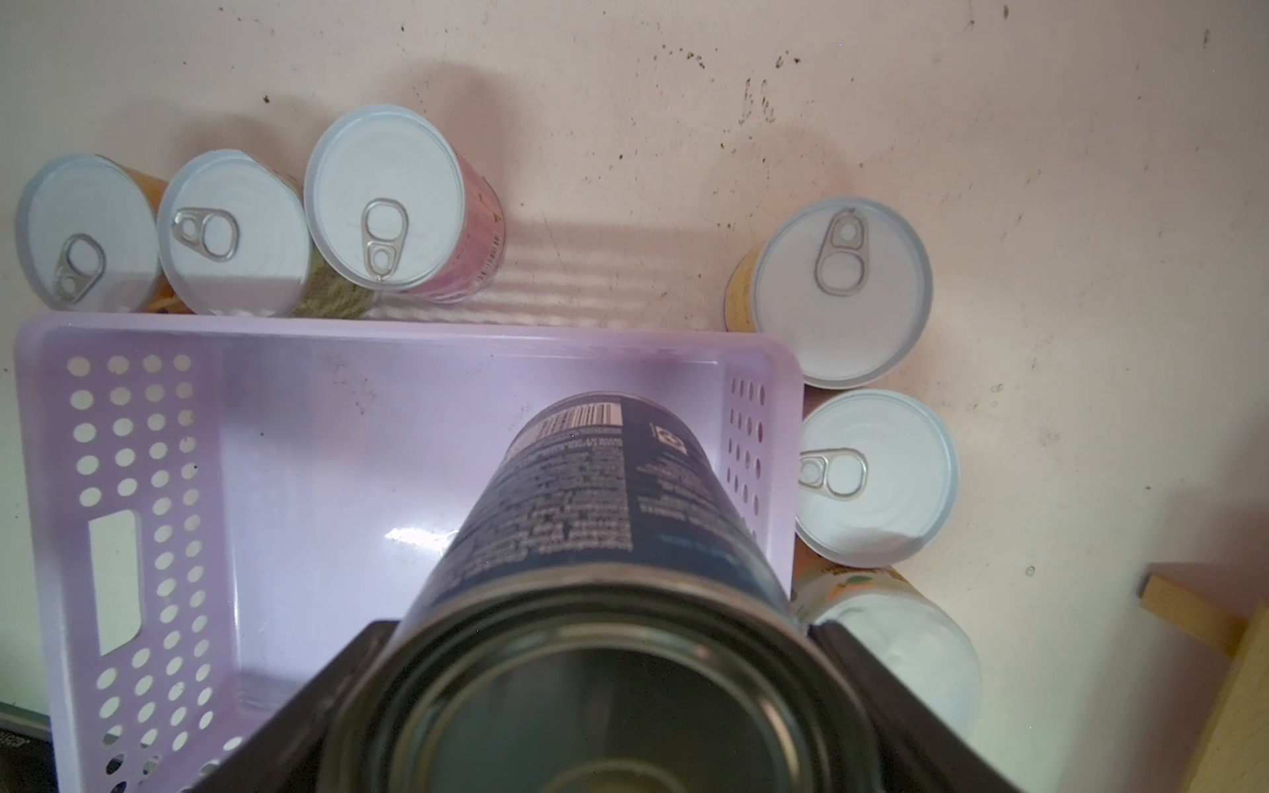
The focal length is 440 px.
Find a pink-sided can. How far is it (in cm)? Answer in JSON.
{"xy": [407, 224], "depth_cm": 20.2}
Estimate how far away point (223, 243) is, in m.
0.211
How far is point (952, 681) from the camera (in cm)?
17.9
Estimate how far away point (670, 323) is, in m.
0.255
